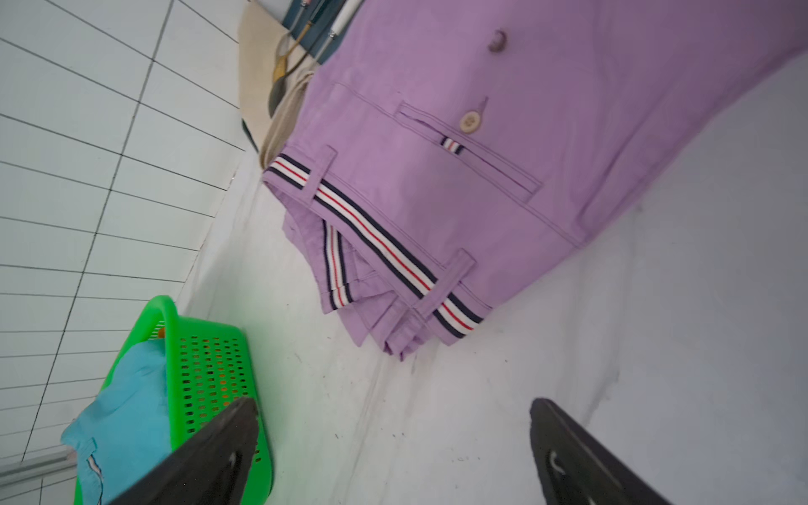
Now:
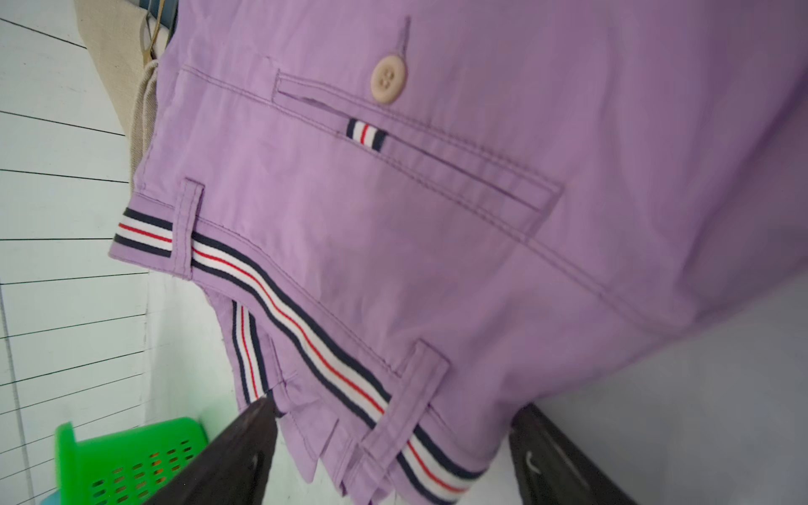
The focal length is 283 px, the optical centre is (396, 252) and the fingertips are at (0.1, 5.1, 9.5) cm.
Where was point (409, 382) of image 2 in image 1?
[451, 269]
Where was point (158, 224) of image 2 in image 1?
[301, 168]
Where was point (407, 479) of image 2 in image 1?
[439, 323]
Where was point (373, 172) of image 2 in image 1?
[452, 164]
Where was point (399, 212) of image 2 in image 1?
[460, 185]
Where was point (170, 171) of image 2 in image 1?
[318, 139]
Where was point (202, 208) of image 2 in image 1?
[331, 165]
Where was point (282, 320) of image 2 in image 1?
[371, 239]
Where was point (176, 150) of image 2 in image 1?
[325, 128]
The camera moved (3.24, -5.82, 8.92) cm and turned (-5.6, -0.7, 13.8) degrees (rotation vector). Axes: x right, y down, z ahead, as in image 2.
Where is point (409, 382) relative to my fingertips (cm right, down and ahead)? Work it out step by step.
Same point in image 1: (451, 269)
Lens distortion: small
With the camera's turn undone = (451, 269) rotated by (5.6, 0.7, -13.8) degrees = (454, 228)
Parallax in y = 228 - 382 = -154 px
Pixels from centre = 228 - 252 = -24 px
Depth = (focal length * move down - pixels from centre * move ahead) / parallax = (283 * (-5.82) - (-24) * 8.92) / (-154) = (-1647.06 - (-214.08)) / (-154) = -1432.98 / (-154) = 9.3 cm
Right of the camera ~ 0.4 cm
Down from the camera ~ 4.0 cm
Offset = (right, down, depth) - fingertips = (0.4, 4.0, 9.3) - (0.1, 5.1, 9.5) = (0.3, -1.1, -0.2) cm
Between the fingers? maybe
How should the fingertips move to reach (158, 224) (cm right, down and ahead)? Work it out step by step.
Same point in image 1: (301, 168)
Lens distortion: small
With the camera's turn undone = (301, 168) rotated by (5.6, 0.7, -13.8) degrees = (281, 163)
Parallax in x = 281 - 158 = 123 px
Pixels from centre = 281 - 396 = -115 px
Depth = (focal length * move right - pixels from centre * move ahead) / parallax = (283 * 3.24 - (-115) * 8.92) / 123 = (916.92 - (-1025.8)) / 123 = 1942.72 / 123 = 15.8 cm
Right of the camera = (x - centre x) * depth / focal length = (158 - 396) * 15.8 / 283 = -13.3 cm
Down from the camera = (y - centre y) * depth / focal length = (224 - 252) * 15.8 / 283 = -1.6 cm
Offset = (right, down, depth) - fingertips = (-13.3, -1.6, 15.8) - (0.1, 5.1, 9.5) = (-13.4, -6.7, 6.3) cm
Between the fingers? no
